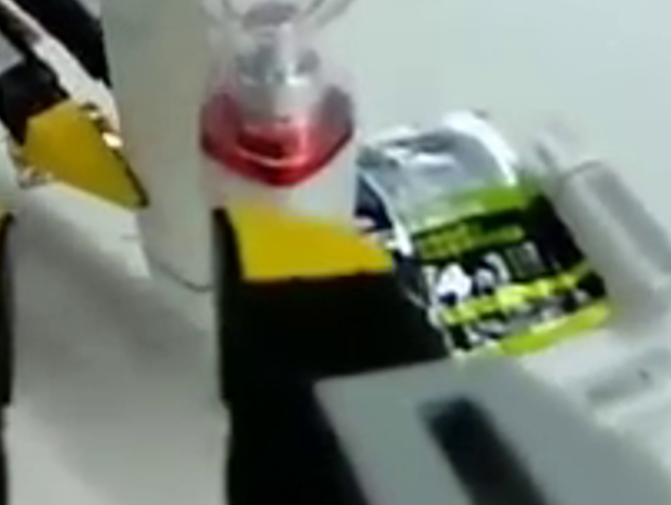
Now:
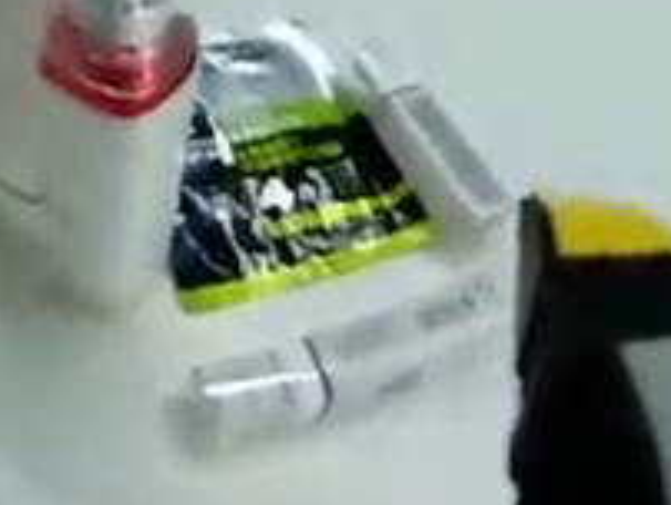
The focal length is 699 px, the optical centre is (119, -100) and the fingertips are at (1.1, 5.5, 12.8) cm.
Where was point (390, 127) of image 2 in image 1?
[570, 206]
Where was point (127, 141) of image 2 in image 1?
[289, 211]
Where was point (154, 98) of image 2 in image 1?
[311, 165]
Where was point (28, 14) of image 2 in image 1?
[189, 96]
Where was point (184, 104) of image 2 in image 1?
[346, 178]
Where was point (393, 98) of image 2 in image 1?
[573, 176]
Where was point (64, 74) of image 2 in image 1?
[223, 149]
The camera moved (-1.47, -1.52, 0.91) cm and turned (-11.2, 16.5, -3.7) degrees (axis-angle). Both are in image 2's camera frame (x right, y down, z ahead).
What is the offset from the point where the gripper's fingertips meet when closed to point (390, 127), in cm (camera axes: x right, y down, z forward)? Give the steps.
Match in image 1: (570, 206)
Lens distortion: too large to triangulate
Depth by eye ≈ 29.4 cm
Right of the camera ≈ 12.5 cm
Down from the camera ≈ 10.5 cm
From the fingertips = (right, down, depth) - fingertips = (12.5, 10.5, 29.4) - (1.1, 5.5, 12.8) = (11.4, 5.0, 16.6) cm
Between the fingers? no
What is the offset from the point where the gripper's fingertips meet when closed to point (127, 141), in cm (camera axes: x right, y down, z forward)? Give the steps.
Match in image 1: (289, 211)
Lens distortion: too large to triangulate
Depth by eye ≈ 18.2 cm
Right of the camera ≈ 0.2 cm
Down from the camera ≈ 6.5 cm
From the fingertips = (right, down, depth) - fingertips = (0.2, 6.5, 18.2) - (1.1, 5.5, 12.8) = (-0.9, 1.0, 5.4) cm
Between the fingers? no
